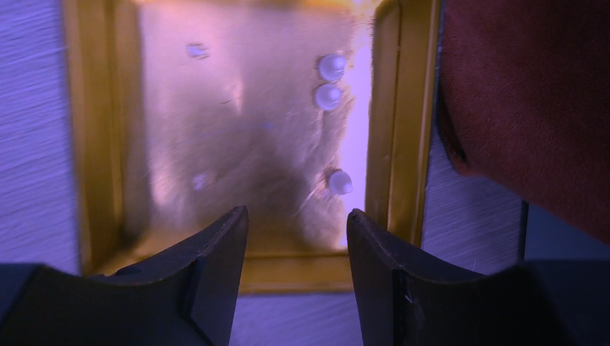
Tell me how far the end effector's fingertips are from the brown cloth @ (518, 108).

135 mm.

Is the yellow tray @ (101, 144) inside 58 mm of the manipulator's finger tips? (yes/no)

No.

